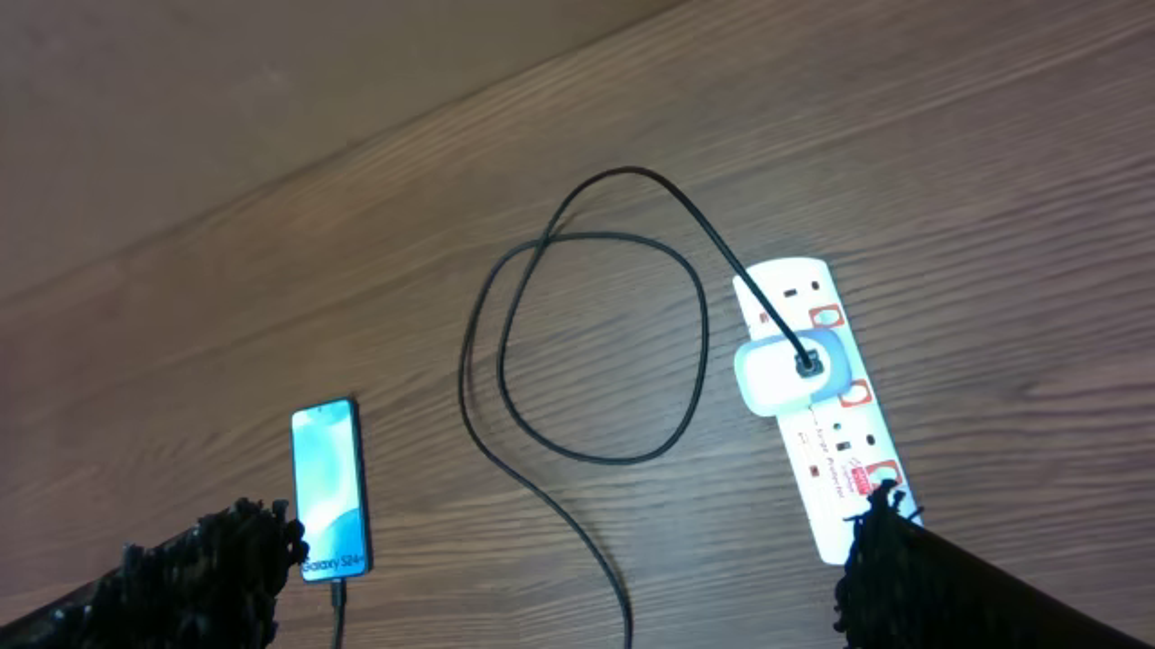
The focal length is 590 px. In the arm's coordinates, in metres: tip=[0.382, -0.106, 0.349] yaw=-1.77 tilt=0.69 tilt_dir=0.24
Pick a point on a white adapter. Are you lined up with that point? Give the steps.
White adapter: pixel (823, 406)
Where the gripper would land if it went straight down: (733, 455)
Offset right in the picture ≈ 0.062 m
Offset up in the picture ≈ 0.034 m
Picture right, in the arm's axes = (cos(yaw), sin(yaw)) = (cos(-1.77), sin(-1.77)) = (-0.198, -0.980)
Picture up, in the arm's axes = (-sin(yaw), cos(yaw)) = (0.980, -0.198)
Move = offset right × picture right + offset up × picture up = 0.062 × (-0.198, -0.980) + 0.034 × (0.980, -0.198) = (0.021, -0.067) m
Target = tip + move = (0.382, -0.106) + (0.021, -0.067) = (0.403, -0.173) m
Length of the move = √(0.021² + (-0.067)²) = 0.070 m
Lined up (within 0.02 m)? 0.070 ≥ 0.02, so no
